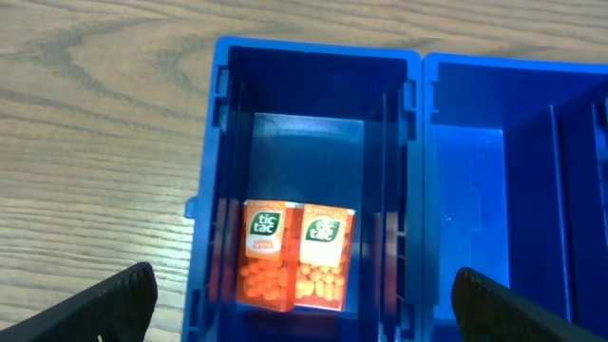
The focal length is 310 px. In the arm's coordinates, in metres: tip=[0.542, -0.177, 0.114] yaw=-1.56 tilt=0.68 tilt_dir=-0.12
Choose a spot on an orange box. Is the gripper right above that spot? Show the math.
Orange box: pixel (269, 253)
Where the gripper would land: (290, 263)
Offset right in the picture: about -0.012 m
Offset up in the picture: about 0.005 m
Picture right, in the arm's axes = (cos(yaw), sin(yaw)) = (cos(-1.56), sin(-1.56)) = (0.011, -1.000)
Picture up, in the arm's axes = (-sin(yaw), cos(yaw)) = (1.000, 0.011)
Move = offset right * picture right + offset up * picture up = -0.012 * (0.011, -1.000) + 0.005 * (1.000, 0.011) = (0.005, 0.012) m
Goal = tip + move = (0.542, -0.177) + (0.005, 0.012) = (0.547, -0.165) m
Length of the move = sqrt(0.005^2 + 0.012^2) = 0.013 m
Lined up (within 0.02 m)? 0.013 < 0.02, so yes
